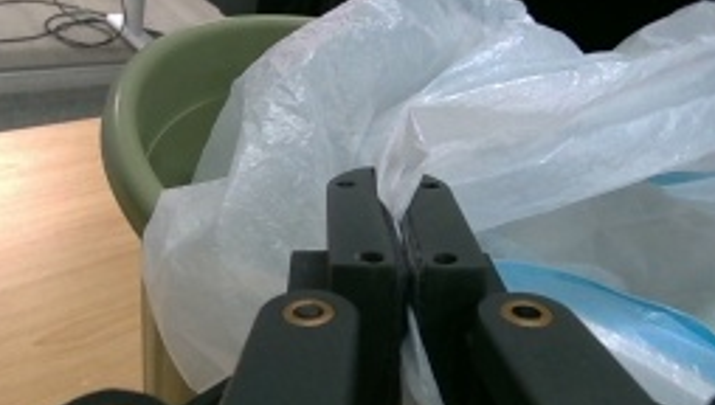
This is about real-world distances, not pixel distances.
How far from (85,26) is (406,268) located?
7.274 feet

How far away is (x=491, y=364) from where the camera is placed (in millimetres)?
71

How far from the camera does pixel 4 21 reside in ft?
6.27

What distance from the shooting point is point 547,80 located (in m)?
0.15

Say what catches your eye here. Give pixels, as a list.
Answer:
- white film (536, 142)

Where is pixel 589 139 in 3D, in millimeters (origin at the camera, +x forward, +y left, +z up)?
(137, -51, 14)

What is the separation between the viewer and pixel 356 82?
0.15 metres

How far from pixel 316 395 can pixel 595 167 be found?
0.10 meters

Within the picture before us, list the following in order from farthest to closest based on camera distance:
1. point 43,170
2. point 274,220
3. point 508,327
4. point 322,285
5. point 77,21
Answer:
1. point 77,21
2. point 43,170
3. point 274,220
4. point 322,285
5. point 508,327

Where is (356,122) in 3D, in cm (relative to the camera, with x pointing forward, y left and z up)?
(14.5, 0.0, 1.9)

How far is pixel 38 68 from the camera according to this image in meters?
1.73

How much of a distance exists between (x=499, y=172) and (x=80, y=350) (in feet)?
0.95

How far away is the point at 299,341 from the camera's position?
2.75 inches

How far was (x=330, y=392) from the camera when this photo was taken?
0.06 metres

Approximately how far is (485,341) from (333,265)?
0.95 inches

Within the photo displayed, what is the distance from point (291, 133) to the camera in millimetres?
138

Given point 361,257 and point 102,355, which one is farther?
point 102,355

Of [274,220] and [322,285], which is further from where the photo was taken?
[274,220]
